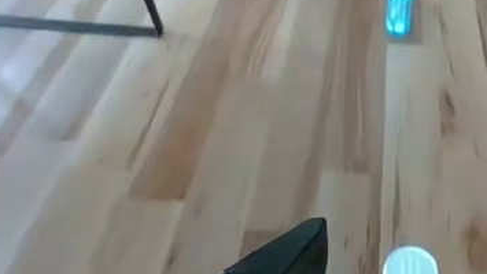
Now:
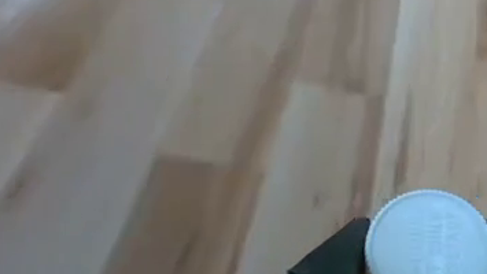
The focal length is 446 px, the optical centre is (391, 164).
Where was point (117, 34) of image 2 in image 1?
[208, 156]
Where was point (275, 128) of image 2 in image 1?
[314, 202]
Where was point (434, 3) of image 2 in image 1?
[408, 100]
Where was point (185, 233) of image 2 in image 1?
out of view
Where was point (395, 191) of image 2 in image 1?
[394, 231]
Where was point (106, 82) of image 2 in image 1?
[208, 188]
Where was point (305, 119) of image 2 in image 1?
[332, 194]
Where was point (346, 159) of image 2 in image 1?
[361, 216]
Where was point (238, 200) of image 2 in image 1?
hidden
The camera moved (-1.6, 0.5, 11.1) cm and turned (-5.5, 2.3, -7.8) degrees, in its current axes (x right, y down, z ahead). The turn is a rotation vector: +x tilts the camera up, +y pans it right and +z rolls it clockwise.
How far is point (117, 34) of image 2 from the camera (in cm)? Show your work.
Match in image 1: (208, 156)
Lens distortion: small
Without the rotation = (208, 156) rotated by (5.5, -2.3, 7.8) degrees = (191, 86)
Disparity in x = 191 - 117 = 74 px
Pixels from centre = 191 - 391 = -200 px
Depth = (focal length · move right - pixels from centre · move ahead) / disparity = (446 · (-1.6) - (-200) · 11.1) / 74 = (-713.6 - (-2220)) / 74 = 1506.4 / 74 = 20.4 cm
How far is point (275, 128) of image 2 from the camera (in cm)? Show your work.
Match in image 1: (314, 202)
Lens distortion: small
Without the rotation = (314, 202) rotated by (5.5, -2.3, 7.8) degrees = (294, 147)
Disparity in x = 294 - 275 = 19 px
Pixels from centre = 294 - 391 = -97 px
Depth = (focal length · move right - pixels from centre · move ahead) / disparity = (446 · (-1.6) - (-97) · 11.1) / 19 = (-713.6 - (-1076.7)) / 19 = 363.1 / 19 = 19.1 cm
